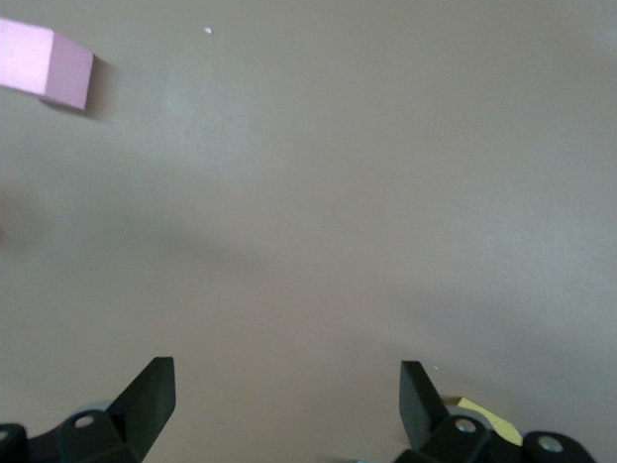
Operator: Can you tell how far the spot at pixel 506,161 is from the camera (centimeters)?
Robot: 39.6
Operator: how far away is the spot at pixel 81,245 from the camera in this shot
[centimeters]
Robot: 44.8
Operator: How much distance separates the camera from the spot at pixel 553,323 (centimeters)?
Robot: 40.1
Operator: Please give distance of the spot at pixel 443,440 from the spot at pixel 102,11. [centimeters]
Robot: 52.0
Operator: What's the spatial distance between the spot at pixel 81,245 and the spot at pixel 553,323 (centimeters)?
Robot: 53.3
Operator: i need the depth for the spot at pixel 600,429
[centimeters]
Robot: 40.2
Operator: From where this photo was taken, how far away is the spot at pixel 443,440 (centimeters)?
Robot: 9.8
